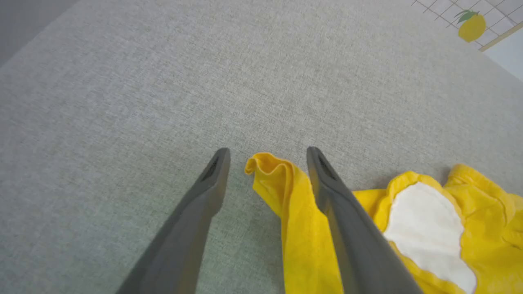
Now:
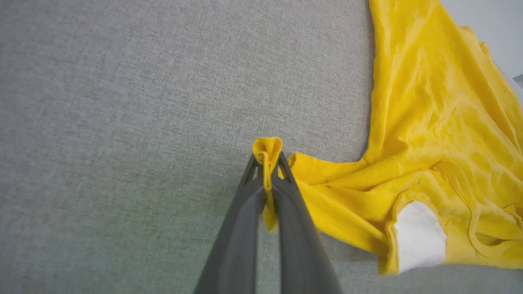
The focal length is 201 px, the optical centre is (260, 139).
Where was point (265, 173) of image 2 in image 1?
moved
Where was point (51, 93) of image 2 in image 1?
[130, 237]
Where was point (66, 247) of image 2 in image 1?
out of view
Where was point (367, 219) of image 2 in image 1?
out of view
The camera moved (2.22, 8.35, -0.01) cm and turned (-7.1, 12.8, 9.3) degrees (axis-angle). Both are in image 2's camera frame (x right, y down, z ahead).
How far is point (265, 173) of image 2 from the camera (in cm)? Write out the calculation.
In image 1: it moved, so can't triangulate
Estimated depth: about 8.9 cm
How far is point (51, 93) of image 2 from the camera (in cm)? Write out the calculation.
In image 1: (130, 237)
Lens distortion: too large to triangulate
Estimated depth: about 10.4 cm
